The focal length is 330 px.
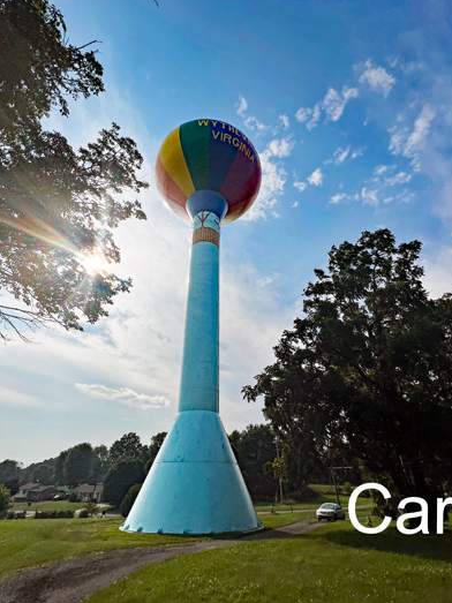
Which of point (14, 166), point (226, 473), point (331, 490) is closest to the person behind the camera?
point (14, 166)

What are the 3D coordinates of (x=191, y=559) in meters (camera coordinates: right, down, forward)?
(-0.93, 7.00, 9.39)

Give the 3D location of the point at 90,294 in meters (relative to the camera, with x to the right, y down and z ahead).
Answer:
(-4.07, -0.24, 9.92)

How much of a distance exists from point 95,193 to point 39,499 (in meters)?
90.7

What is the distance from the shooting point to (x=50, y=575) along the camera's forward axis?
8.29 metres

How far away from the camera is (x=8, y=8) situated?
5627 mm

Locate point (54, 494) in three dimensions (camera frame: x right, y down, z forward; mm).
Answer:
(-40144, 44806, 79471)

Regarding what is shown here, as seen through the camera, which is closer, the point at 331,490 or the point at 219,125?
the point at 219,125

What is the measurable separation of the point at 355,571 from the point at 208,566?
143 inches

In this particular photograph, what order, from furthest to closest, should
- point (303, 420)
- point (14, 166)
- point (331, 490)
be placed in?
point (331, 490)
point (303, 420)
point (14, 166)

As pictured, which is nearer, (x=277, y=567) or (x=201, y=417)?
(x=277, y=567)

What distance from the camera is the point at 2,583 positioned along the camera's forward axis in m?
7.71

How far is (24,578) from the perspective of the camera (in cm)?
814

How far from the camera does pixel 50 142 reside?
25.8 feet

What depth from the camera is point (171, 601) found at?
20.9 feet

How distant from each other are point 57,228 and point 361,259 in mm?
18775

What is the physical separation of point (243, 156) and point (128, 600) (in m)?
20.7

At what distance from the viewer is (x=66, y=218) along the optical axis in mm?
8850

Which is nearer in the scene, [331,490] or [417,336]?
[417,336]

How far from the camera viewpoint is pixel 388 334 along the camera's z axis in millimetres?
18703

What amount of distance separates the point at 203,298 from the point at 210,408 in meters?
5.81

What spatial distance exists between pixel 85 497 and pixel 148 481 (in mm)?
66679

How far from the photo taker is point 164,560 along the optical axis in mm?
9352
